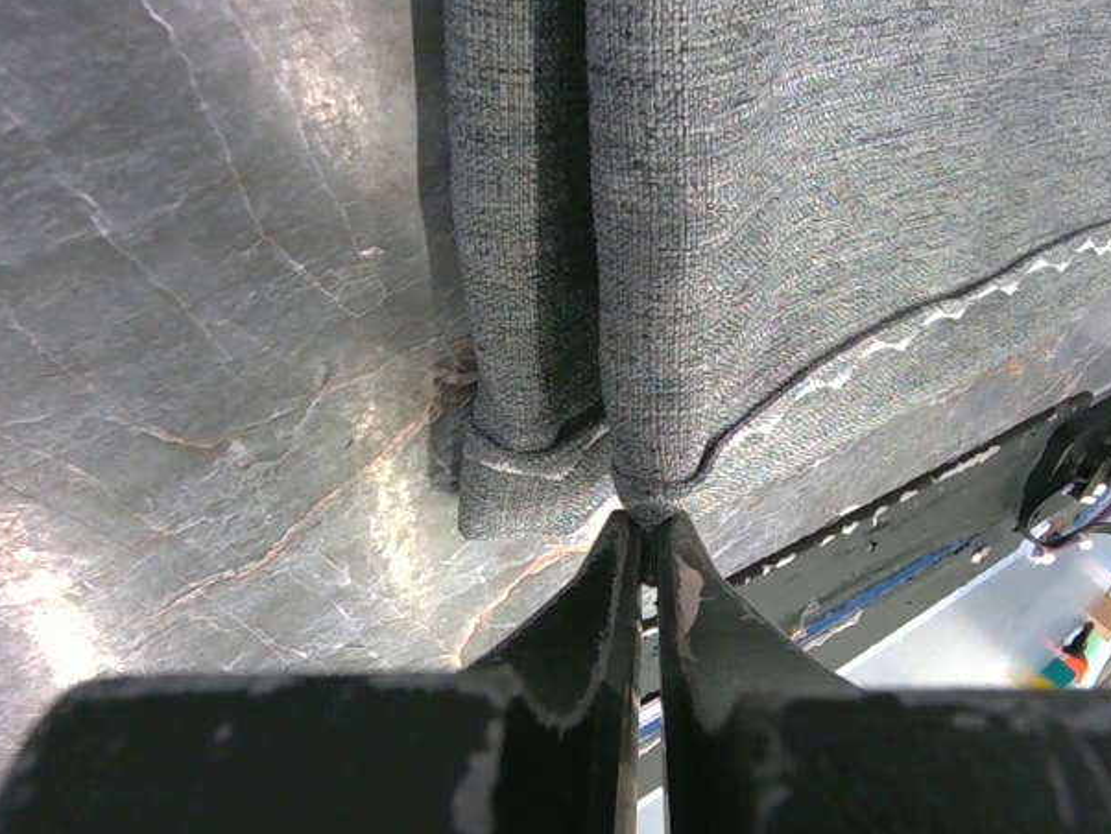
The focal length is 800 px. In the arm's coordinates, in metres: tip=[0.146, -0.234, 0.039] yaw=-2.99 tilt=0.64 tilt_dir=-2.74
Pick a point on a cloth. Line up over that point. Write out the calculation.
Cloth: at (903, 159)
Spot straight below the gripper: (589, 462)
Offset right in the picture ≈ 0.085 m
Offset up in the picture ≈ 0.040 m
Picture right, in the arm's axes = (cos(yaw), sin(yaw)) = (cos(-2.99), sin(-2.99)) = (-0.989, -0.151)
Picture up, in the arm's axes = (-sin(yaw), cos(yaw)) = (0.151, -0.989)
Move = offset right × picture right + offset up × picture up = 0.085 × (-0.989, -0.151) + 0.040 × (0.151, -0.989) = (-0.078, -0.052) m
Target = tip + move = (0.146, -0.234) + (-0.078, -0.052) = (0.068, -0.286) m
Distance to move = √((-0.078)² + (-0.052)²) = 0.094 m
Lined up already (within 0.02 m)? 0.094 ≥ 0.02, so no
